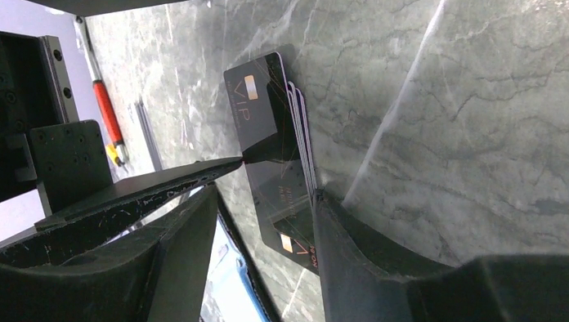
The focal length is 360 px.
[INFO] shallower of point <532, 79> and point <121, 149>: Point <532, 79>
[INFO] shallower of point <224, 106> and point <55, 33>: Point <224, 106>
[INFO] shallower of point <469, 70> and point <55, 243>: Point <469, 70>
